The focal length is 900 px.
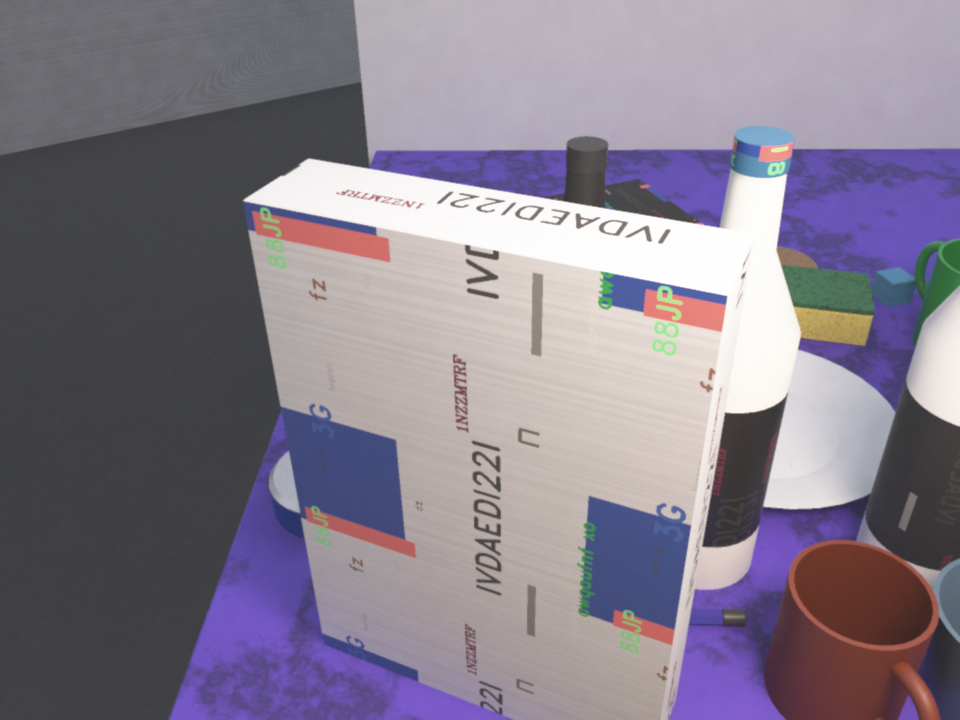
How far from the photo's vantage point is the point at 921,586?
19.44 inches

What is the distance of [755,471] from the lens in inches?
21.52

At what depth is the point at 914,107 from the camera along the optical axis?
120.0 centimetres

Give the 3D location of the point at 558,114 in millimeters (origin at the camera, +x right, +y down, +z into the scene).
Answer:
(107, -336, 1226)

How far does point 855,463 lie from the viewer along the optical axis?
27.01 inches

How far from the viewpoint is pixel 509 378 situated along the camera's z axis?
38.5 cm

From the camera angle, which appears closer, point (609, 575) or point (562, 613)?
point (609, 575)

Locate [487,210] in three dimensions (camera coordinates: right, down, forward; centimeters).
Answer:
(0.3, -6.4, 38.1)

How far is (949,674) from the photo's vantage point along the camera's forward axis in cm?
48.9

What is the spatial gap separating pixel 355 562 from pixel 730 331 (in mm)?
260

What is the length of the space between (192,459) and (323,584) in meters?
1.309

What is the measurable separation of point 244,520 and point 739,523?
352 millimetres

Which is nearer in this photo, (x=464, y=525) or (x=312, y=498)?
(x=464, y=525)

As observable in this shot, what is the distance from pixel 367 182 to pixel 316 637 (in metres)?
0.312

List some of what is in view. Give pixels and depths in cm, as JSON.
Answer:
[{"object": "box", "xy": [499, 429], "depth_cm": 40.3}]

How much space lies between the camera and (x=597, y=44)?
1171 millimetres

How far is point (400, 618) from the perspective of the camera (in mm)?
517

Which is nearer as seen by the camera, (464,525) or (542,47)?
(464,525)
